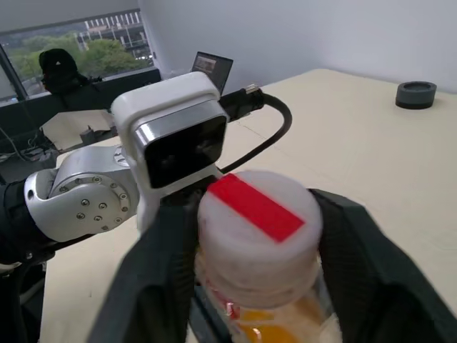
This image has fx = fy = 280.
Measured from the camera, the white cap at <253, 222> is 8 centimeters away.
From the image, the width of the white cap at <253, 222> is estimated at 4 centimeters.
